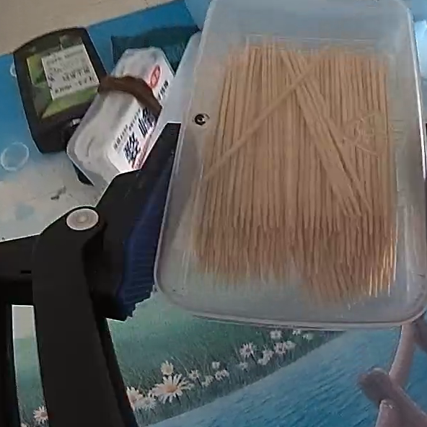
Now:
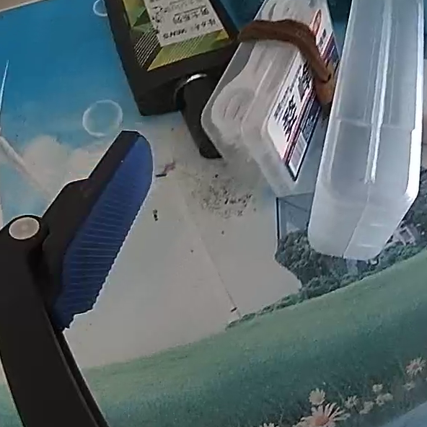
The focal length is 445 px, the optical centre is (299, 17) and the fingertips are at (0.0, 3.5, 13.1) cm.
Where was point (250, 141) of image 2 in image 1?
[101, 170]
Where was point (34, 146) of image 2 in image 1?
out of view
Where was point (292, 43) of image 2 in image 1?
[130, 93]
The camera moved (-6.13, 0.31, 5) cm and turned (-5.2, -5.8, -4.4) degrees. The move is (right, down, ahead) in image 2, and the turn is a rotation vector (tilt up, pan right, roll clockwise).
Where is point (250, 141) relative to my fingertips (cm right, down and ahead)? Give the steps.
Match in image 1: (101, 170)
Lens distortion: too large to triangulate
Depth by eye ≈ 14.8 cm
Right of the camera ≈ -1.7 cm
Down from the camera ≈ 4.3 cm
Offset = (right, down, depth) - fingertips = (-1.7, 4.3, 14.8) - (0.0, 3.5, 13.1) = (-1.7, 0.8, 1.7) cm
Between the fingers? maybe
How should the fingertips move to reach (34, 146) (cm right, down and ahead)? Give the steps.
Match in image 1: out of view, so can't triangulate
Depth by eye ≈ 17.7 cm
Right of the camera ≈ -12.5 cm
Down from the camera ≈ 6.1 cm
Offset = (right, down, depth) - fingertips = (-12.5, 6.1, 17.7) - (0.0, 3.5, 13.1) = (-12.5, 2.6, 4.6) cm
Between the fingers? no
